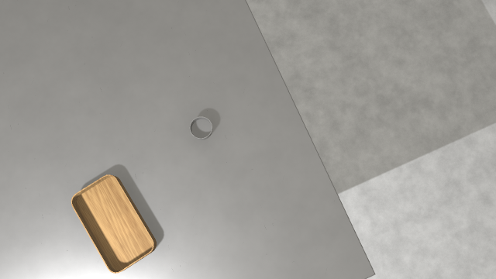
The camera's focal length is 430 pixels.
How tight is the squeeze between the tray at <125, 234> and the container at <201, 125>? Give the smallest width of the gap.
around 143 mm
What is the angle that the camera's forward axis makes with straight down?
around 10°
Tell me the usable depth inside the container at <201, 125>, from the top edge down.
around 13 mm
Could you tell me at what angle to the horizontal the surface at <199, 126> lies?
around 0°
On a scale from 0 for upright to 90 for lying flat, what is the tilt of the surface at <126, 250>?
around 90°
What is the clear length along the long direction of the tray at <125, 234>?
around 144 mm
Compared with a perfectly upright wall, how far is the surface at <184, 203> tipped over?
around 90°
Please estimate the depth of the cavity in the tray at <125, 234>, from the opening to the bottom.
around 19 mm
